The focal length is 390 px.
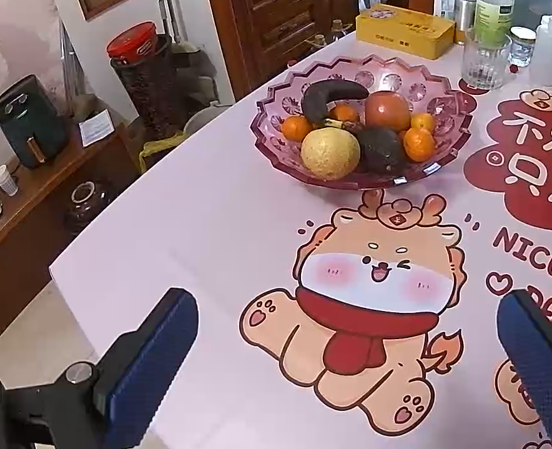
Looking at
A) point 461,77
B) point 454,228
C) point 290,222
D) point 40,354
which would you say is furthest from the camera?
point 40,354

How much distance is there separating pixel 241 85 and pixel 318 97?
3.594 feet

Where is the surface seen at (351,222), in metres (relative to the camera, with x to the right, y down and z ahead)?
(0.087, -0.003, 0.437)

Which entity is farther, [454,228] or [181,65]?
[181,65]

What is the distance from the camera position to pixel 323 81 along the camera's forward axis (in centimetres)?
50.6

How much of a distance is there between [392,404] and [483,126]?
412 millimetres

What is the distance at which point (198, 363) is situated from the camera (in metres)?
0.370

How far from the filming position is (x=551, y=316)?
31.3 centimetres

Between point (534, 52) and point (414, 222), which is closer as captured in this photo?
point (414, 222)

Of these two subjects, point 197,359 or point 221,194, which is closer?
point 197,359

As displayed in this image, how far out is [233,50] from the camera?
1.349 m

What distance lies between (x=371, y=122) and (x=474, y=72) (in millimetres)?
245

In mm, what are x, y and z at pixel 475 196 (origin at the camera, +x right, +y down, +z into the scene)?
(242, -31, 423)

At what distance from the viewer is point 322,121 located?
453 millimetres

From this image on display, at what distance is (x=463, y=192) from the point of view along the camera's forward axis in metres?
0.430

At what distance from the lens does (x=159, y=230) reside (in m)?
0.486

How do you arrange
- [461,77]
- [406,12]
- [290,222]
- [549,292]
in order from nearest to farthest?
[549,292] → [290,222] → [461,77] → [406,12]

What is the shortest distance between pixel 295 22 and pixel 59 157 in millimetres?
1157

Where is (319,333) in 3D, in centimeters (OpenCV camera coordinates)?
(4.0, 10.7, 36.5)

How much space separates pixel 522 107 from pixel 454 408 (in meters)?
0.477

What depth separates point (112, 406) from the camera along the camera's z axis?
2.91 inches

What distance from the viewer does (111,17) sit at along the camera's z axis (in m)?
1.322

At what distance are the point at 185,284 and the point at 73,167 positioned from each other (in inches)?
43.16
